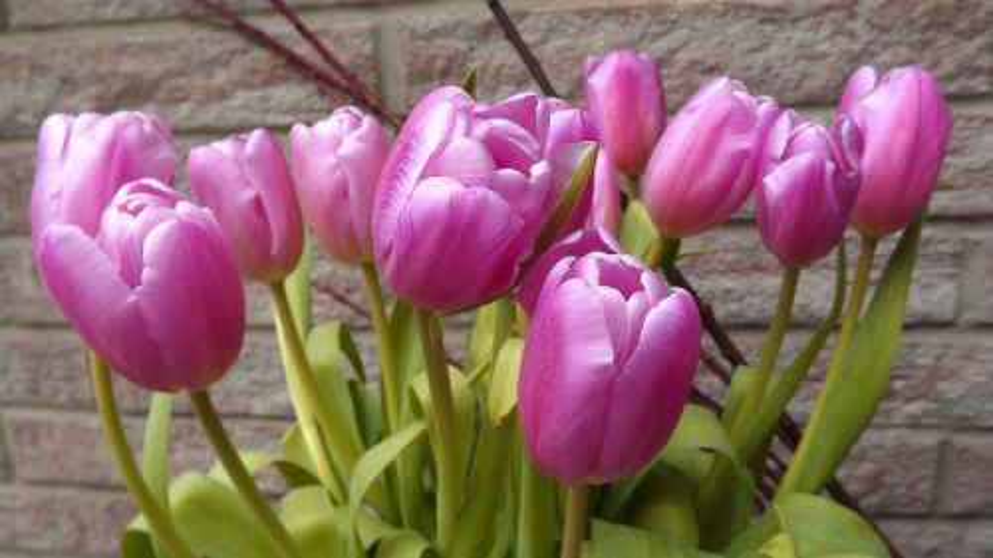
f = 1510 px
Ignore everything else; how wide is the tulip flower seen at (604, 368)? [centimeters] Roughly is fine. Just the number.
4
Which is at a greater distance from the camera, the tulip flower seen at (604, 368) or the curved stem seen at (441, 427)?
curved stem
